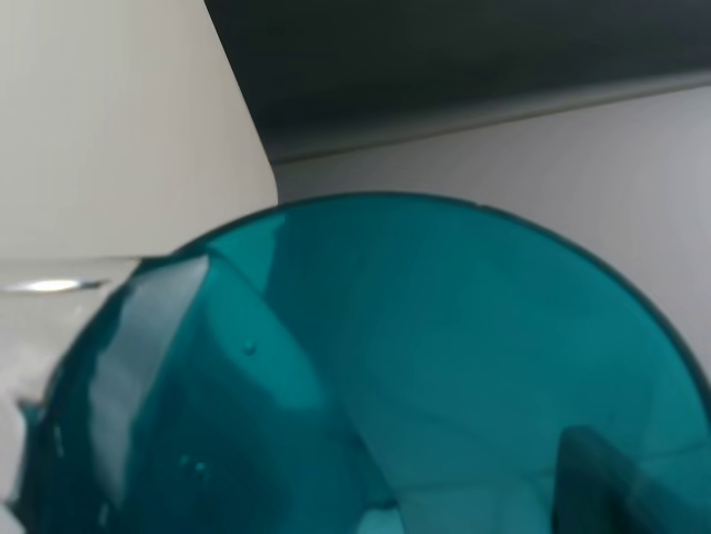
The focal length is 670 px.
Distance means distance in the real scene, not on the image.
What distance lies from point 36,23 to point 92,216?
0.304 feet

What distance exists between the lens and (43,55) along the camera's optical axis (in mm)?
322

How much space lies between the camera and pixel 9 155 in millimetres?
291

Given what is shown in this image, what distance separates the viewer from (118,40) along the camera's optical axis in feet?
1.261

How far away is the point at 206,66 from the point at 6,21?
0.196 meters

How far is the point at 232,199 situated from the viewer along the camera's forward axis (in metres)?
0.498

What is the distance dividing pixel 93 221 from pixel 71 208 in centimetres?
1.7

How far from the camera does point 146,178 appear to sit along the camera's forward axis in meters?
0.393

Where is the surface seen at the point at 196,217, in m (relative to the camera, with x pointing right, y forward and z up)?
(-0.106, 0.444, 0.033)

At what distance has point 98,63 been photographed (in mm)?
363

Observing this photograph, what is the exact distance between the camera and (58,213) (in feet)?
1.037

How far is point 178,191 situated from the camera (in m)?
0.426

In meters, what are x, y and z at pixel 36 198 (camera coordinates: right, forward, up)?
(-0.143, 0.304, 0.031)

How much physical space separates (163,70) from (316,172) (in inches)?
9.94

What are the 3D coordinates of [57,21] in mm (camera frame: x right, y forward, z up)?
(-147, 335, 121)

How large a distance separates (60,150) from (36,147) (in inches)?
0.65

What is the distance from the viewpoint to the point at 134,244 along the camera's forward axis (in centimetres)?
37.5
